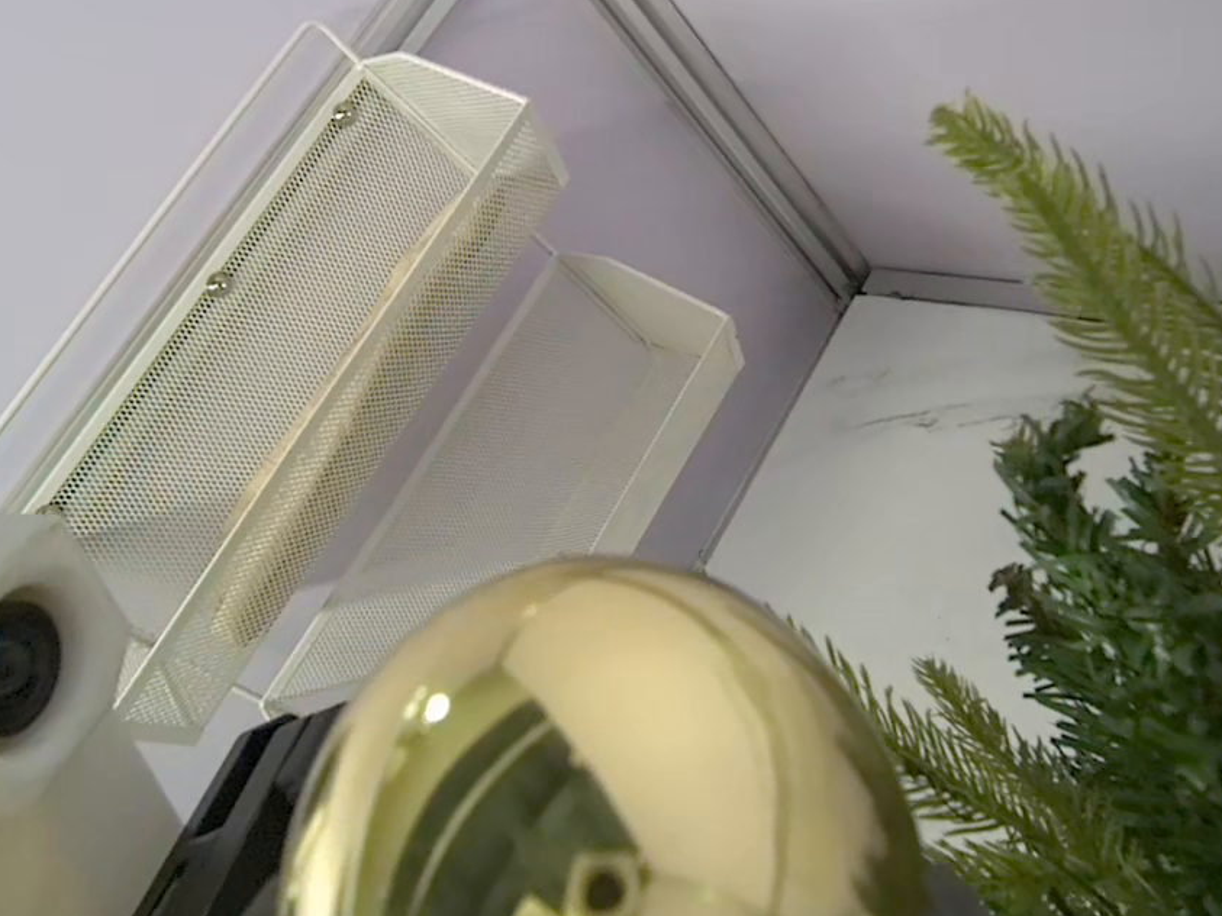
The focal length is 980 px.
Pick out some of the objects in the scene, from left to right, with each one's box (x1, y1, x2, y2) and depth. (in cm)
1. white wire basket: [9, 51, 565, 739]; 53.6 cm
2. white wire basket: [262, 255, 741, 710]; 64.9 cm

